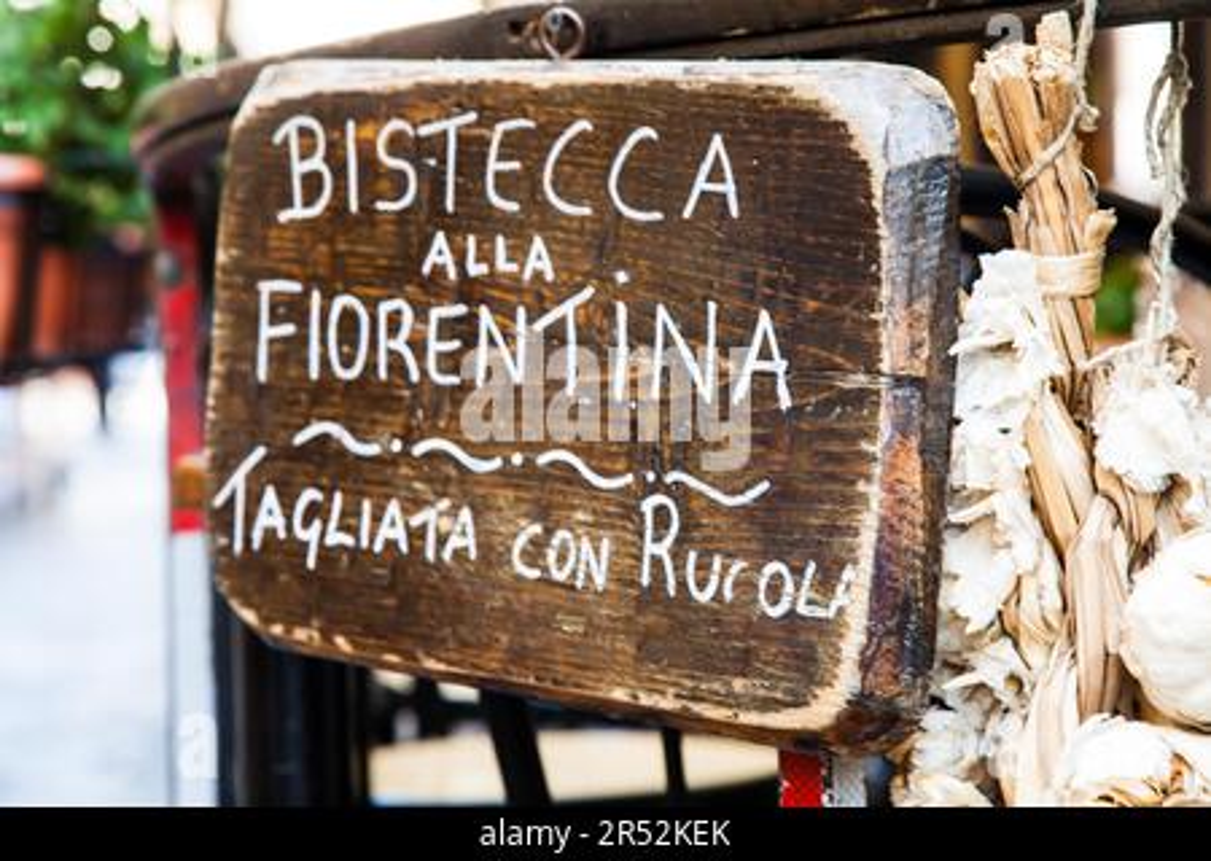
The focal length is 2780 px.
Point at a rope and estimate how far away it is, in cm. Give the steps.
Pixel: (1166, 176)
Edges: (1161, 337), (1174, 22)
Apparent size = √((1174 - 1161)² + (337 - 22)²) = 315 px
Actual size ≈ 14.0 cm
Depth = focal length × actual size / apparent size = 2780 × 14.0 / 315 = 123.6 cm
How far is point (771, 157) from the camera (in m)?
1.251
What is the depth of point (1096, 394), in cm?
122.9
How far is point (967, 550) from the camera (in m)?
1.233
